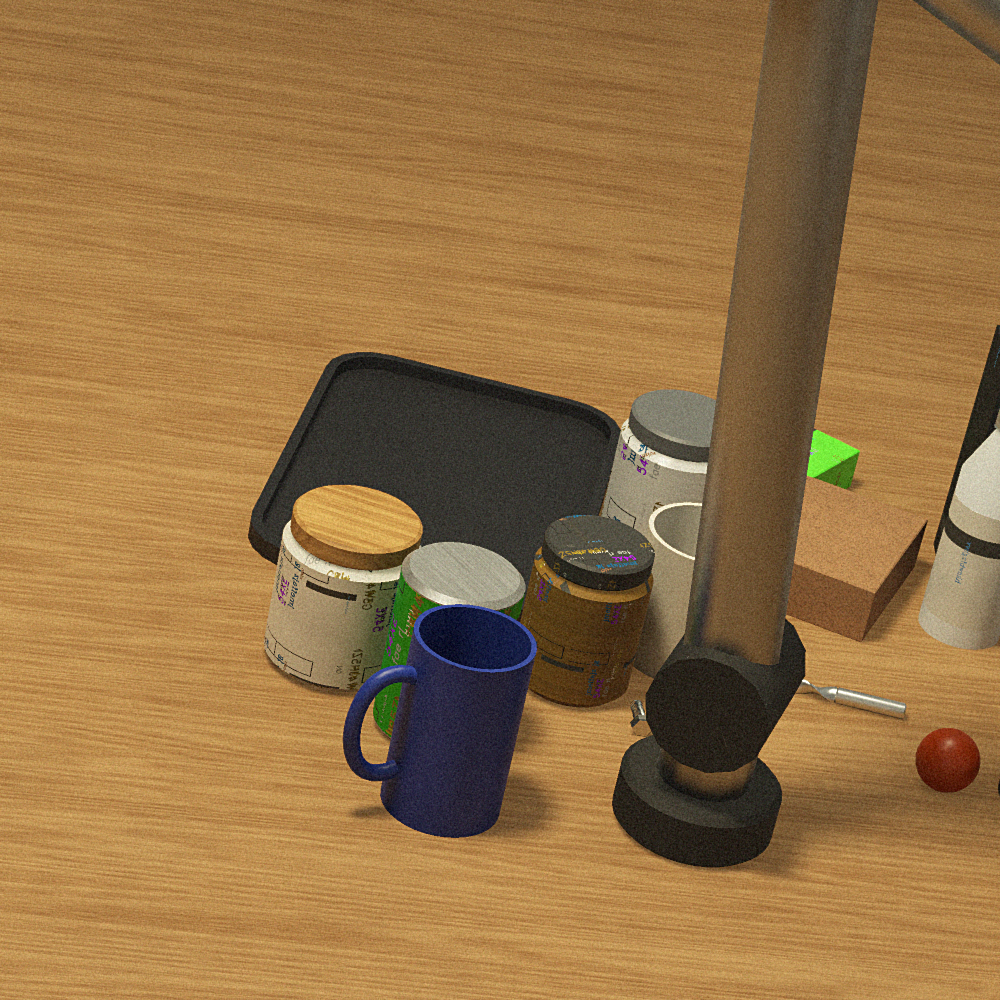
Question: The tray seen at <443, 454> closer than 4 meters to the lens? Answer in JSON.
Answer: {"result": true}

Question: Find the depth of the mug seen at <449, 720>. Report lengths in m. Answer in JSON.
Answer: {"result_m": 1.84}

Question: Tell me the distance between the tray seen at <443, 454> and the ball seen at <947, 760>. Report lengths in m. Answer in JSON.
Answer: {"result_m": 0.46}

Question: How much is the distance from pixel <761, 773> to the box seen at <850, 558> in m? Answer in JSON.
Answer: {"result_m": 0.28}

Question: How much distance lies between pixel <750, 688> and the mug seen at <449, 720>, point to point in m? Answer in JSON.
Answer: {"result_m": 0.17}

